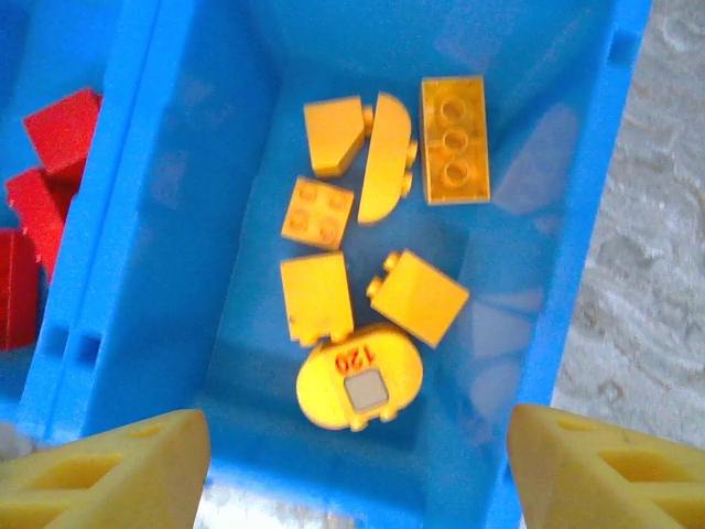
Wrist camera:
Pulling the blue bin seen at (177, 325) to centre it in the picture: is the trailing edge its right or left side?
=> left
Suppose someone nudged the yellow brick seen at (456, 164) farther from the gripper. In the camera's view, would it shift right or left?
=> right
